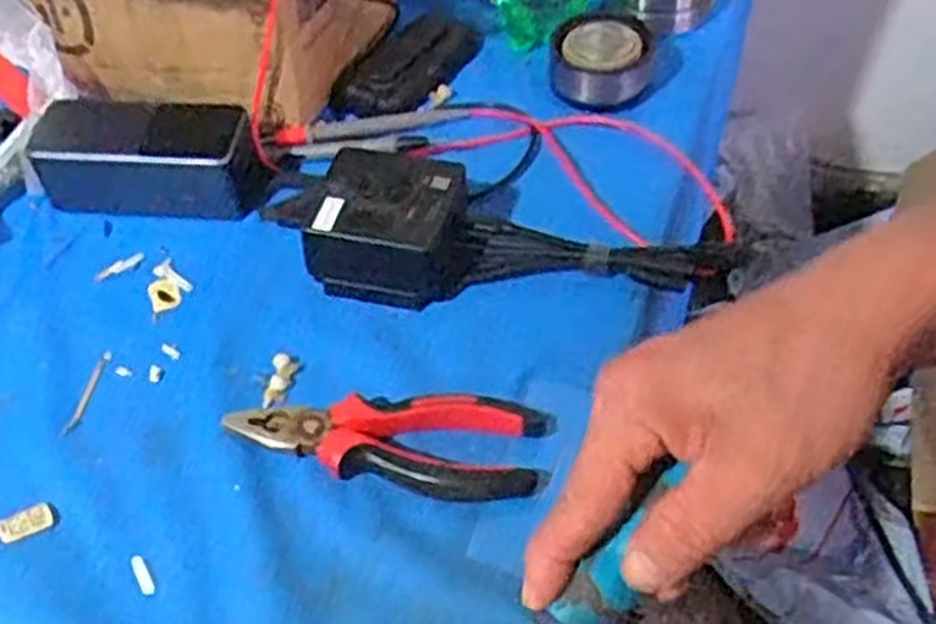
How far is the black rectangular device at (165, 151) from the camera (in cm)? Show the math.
Edge pixels: (25, 156), (271, 169)
True span across the line of sight ≈ 15.1 cm
Apparent span = √((271 − 25)² + (169 − 156)²) = 246 px
Focal length ≈ 960 px
Distance from the camera = focal length × true span ÷ apparent span = 960 × 15.1 ÷ 246 = 58.9 cm
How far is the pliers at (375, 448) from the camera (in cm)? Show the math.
Edge pixels: (227, 431), (540, 471)
True span across the line of sight ≈ 15.8 cm
Apparent span = √((540 − 227)² + (471 − 431)²) = 316 px
Distance from the camera = focal length × true span ÷ apparent span = 960 × 15.8 ÷ 316 = 48.0 cm
